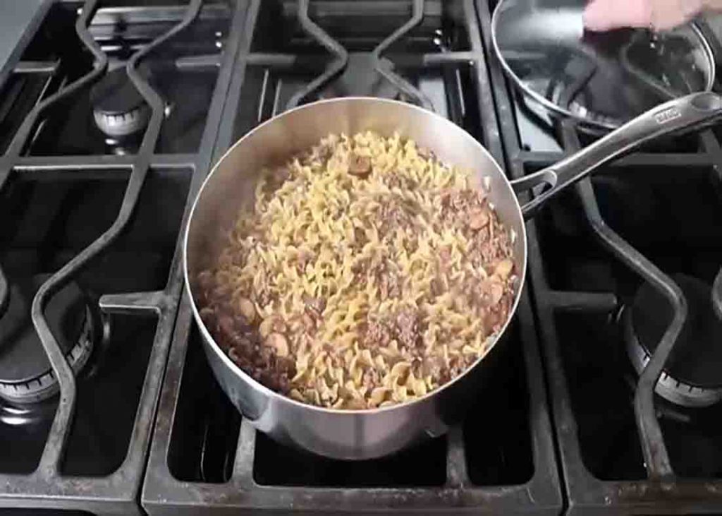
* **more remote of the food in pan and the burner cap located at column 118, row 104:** burner cap
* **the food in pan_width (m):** 0.23
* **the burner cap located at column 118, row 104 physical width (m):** 0.06
